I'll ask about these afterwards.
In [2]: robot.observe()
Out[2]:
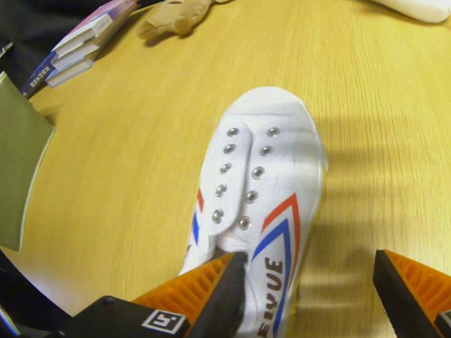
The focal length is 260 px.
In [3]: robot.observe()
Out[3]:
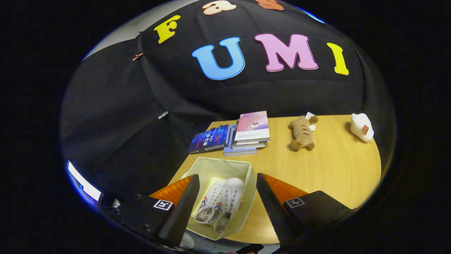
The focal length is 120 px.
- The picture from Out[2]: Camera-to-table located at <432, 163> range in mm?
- 153 mm.
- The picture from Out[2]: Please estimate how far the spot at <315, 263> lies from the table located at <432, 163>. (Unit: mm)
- 127 mm.
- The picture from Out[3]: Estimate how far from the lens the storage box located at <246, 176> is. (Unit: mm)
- 280 mm.
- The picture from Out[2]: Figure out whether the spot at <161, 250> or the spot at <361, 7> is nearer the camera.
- The spot at <161, 250>.
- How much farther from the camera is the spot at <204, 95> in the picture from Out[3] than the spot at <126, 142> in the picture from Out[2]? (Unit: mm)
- 543 mm.
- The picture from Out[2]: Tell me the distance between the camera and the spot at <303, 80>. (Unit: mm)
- 249 mm.
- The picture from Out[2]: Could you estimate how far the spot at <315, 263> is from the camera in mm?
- 158 mm.
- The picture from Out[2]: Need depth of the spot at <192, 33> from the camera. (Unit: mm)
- 412 mm.
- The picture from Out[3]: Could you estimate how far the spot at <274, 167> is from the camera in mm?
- 445 mm.
